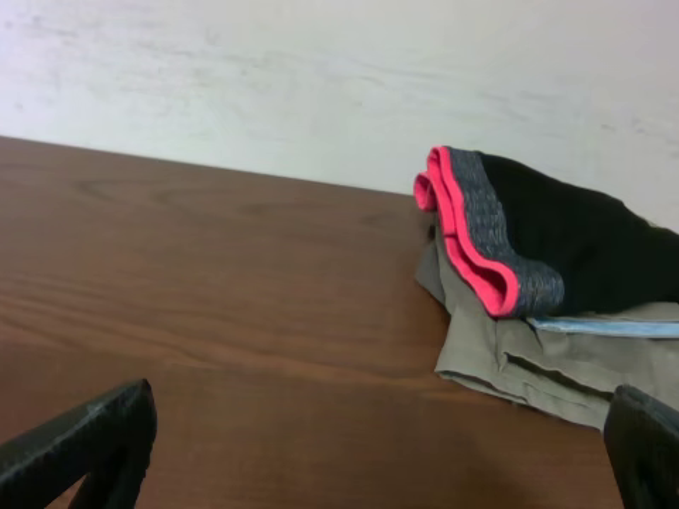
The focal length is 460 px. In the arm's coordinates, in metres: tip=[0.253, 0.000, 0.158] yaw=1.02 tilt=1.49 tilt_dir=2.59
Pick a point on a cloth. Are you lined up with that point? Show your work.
Cloth: pixel (556, 255)
Spot straight below the gripper: below the image
Gap right in the image ≈ 0.148 m
Gap up in the image ≈ 0.258 m
Image right, in the arm's axes = (cos(yaw), sin(yaw)) = (cos(1.02), sin(1.02)) = (0.523, 0.852)
Image up, in the arm's axes = (-sin(yaw), cos(yaw)) = (-0.852, 0.523)
Move = gap right * image right + gap up * image up = 0.148 * (0.523, 0.852) + 0.258 * (-0.852, 0.523) = (-0.142, 0.261) m
Goal = tip + move = (0.253, 0.000) + (-0.142, 0.261) = (0.111, 0.261) m
Length of the move = sqrt((-0.142)^2 + 0.261^2) = 0.297 m
Lined up (within 0.02 m)? 0.297 >= 0.02, so no
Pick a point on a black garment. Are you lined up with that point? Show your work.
Black garment: pixel (625, 262)
Spot straight below the gripper: below the image
Gap right in the image ≈ 0.208 m
Gap up in the image ≈ 0.261 m
Image right, in the arm's axes = (cos(yaw), sin(yaw)) = (cos(1.02), sin(1.02)) = (0.523, 0.852)
Image up, in the arm's axes = (-sin(yaw), cos(yaw)) = (-0.852, 0.523)
Move = gap right * image right + gap up * image up = 0.208 * (0.523, 0.852) + 0.261 * (-0.852, 0.523) = (-0.114, 0.314) m
Goal = tip + move = (0.253, 0.000) + (-0.114, 0.314) = (0.139, 0.314) m
Length of the move = sqrt((-0.114)^2 + 0.314^2) = 0.334 m
Lined up (within 0.02 m)? 0.334 >= 0.02, so no
